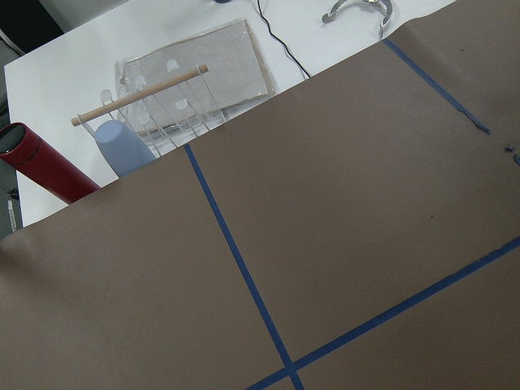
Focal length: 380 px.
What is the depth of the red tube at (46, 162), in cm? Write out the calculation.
Physical size ≈ 6.2 cm
Edges: (32, 179), (56, 151)
Size in the image = √((56 - 32)² + (179 - 151)²) = 37 px
Distance = focal length × physical size / size in the image = 380 × 6.2 / 37 = 63.7 cm
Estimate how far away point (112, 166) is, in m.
0.659
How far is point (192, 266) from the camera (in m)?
0.550
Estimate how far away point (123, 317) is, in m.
0.537
